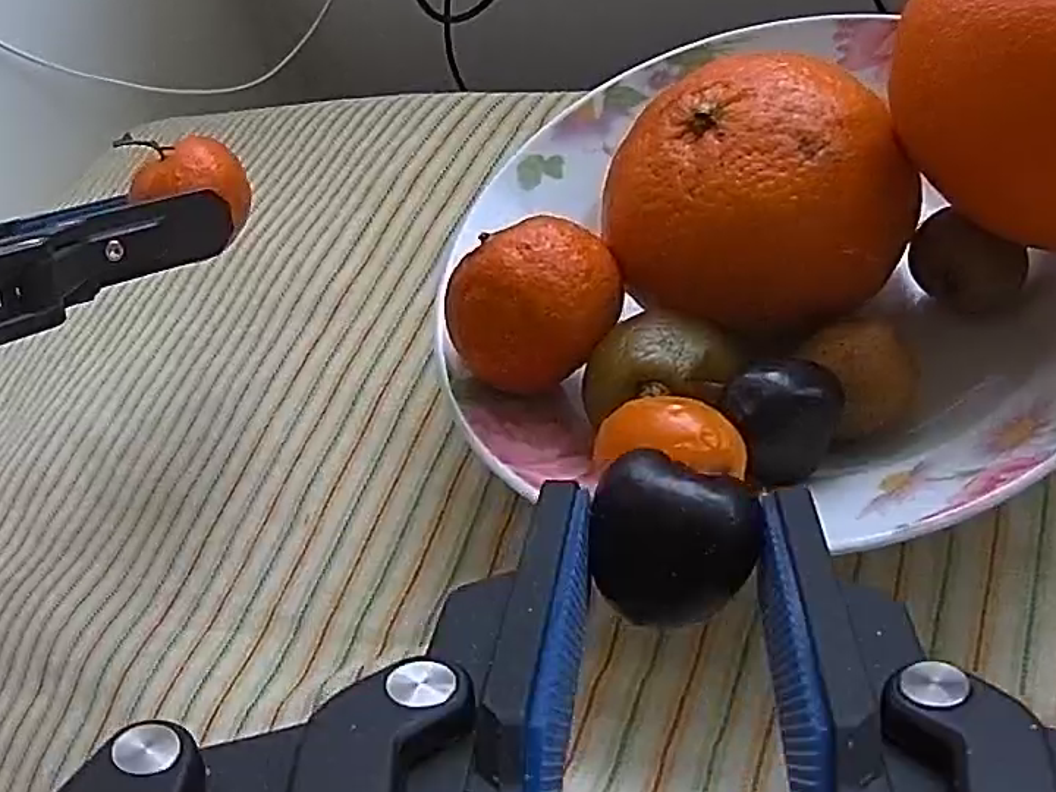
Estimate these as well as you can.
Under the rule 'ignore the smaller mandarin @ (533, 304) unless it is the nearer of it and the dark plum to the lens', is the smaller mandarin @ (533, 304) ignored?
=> yes
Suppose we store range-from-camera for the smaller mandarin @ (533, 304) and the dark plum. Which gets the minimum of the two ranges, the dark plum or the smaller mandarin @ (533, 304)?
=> the dark plum
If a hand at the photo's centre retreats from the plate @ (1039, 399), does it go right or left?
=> left
